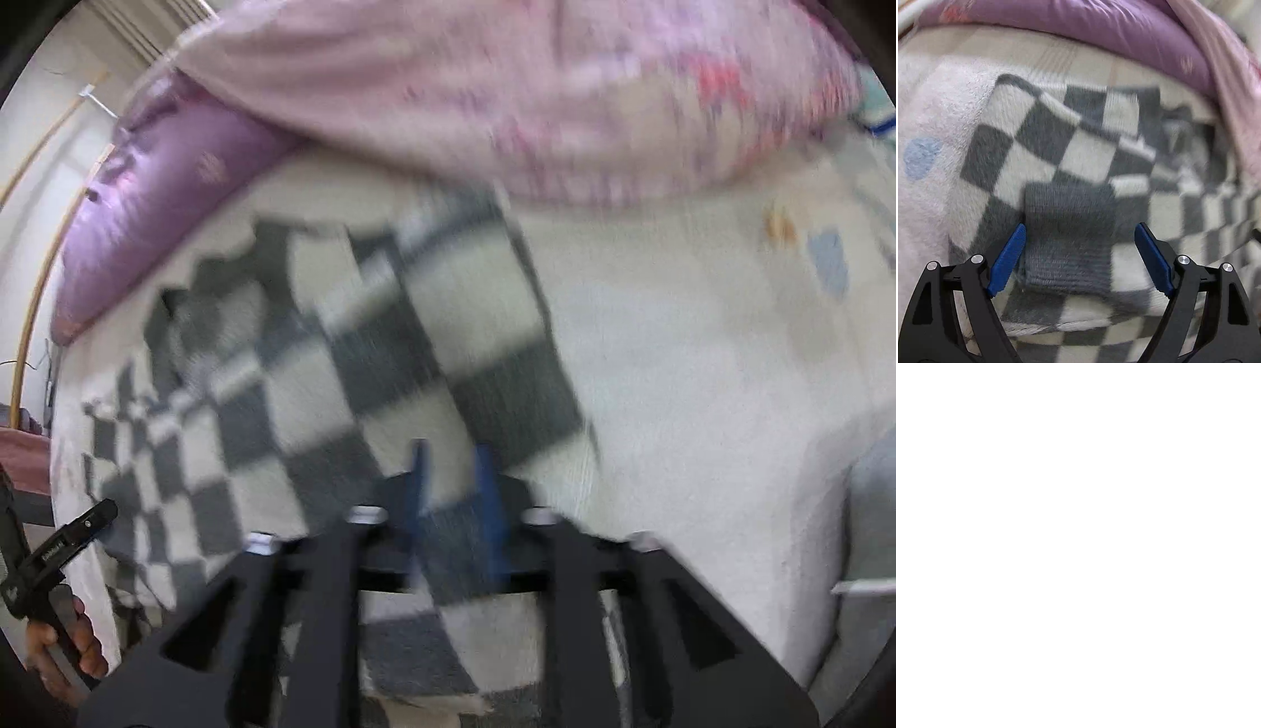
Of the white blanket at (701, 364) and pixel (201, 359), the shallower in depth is the white blanket at (701, 364).
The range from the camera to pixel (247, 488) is 205 mm.
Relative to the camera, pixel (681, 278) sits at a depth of 194 mm.
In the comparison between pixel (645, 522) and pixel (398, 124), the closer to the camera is pixel (645, 522).
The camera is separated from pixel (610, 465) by 180 mm.
